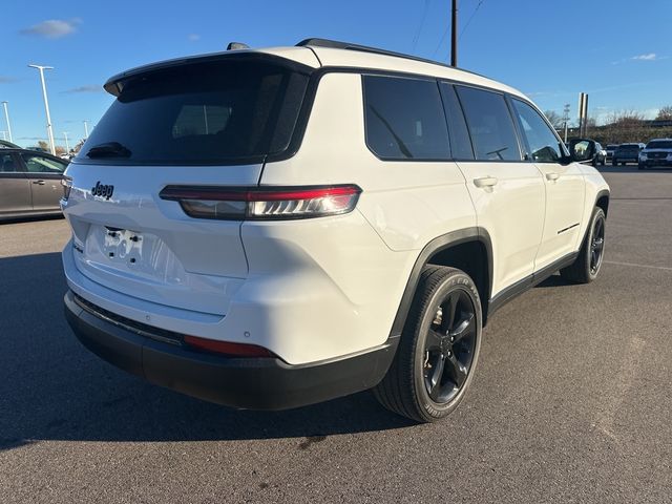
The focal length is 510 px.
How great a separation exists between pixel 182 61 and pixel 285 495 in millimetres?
2058

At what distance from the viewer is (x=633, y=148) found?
119ft

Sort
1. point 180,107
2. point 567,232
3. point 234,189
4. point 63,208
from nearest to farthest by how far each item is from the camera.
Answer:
point 234,189, point 180,107, point 63,208, point 567,232

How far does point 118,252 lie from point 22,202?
9.28 meters

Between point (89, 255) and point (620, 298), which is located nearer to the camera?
point (89, 255)

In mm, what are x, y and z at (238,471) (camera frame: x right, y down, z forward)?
(-461, 1045, 2426)

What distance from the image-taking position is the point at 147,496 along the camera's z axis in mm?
2262

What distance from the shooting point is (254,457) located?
100.0 inches

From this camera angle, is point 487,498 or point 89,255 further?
point 89,255

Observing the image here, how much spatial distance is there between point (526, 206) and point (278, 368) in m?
2.35

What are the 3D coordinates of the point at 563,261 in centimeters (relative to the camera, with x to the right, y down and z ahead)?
(206, 9, 463)

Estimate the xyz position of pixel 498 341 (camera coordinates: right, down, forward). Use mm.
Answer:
(1261, 698, 3971)

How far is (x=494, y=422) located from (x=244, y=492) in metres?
1.40

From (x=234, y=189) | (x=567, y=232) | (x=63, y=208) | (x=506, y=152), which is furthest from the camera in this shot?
(x=567, y=232)

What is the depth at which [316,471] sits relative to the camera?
2.42m

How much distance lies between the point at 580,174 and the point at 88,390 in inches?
174

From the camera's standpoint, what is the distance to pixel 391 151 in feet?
7.98

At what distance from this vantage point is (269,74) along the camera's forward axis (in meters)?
2.20

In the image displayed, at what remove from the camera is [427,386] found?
273 cm

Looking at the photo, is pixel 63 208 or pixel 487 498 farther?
pixel 63 208

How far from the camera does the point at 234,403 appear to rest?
2.13 m

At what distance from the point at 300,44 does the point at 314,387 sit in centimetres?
158

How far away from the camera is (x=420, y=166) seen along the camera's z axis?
8.43ft
